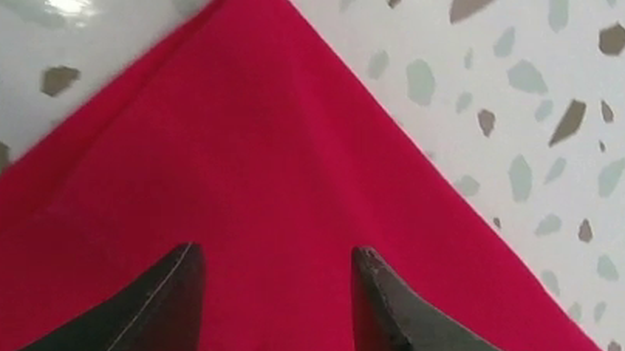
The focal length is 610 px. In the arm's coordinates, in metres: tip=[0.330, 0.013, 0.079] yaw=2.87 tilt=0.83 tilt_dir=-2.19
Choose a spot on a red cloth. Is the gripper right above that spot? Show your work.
Red cloth: at (239, 143)
Spot straight below the gripper: (216, 217)
Error right in the image: about 0.009 m
Error up in the image: about 0.025 m
Image right, in the arm's axes = (cos(yaw), sin(yaw)) = (cos(2.87), sin(2.87)) = (-0.963, 0.268)
Image up, in the arm's axes = (-sin(yaw), cos(yaw)) = (-0.268, -0.963)
Move = error right * image right + error up * image up = 0.009 * (-0.963, 0.268) + 0.025 * (-0.268, -0.963) = (-0.015, -0.022) m
Goal = tip + move = (0.330, 0.013) + (-0.015, -0.022) = (0.315, -0.009) m
Length of the move = sqrt((-0.015)^2 + (-0.022)^2) = 0.027 m
Lined up (within 0.02 m)? 0.027 >= 0.02, so no
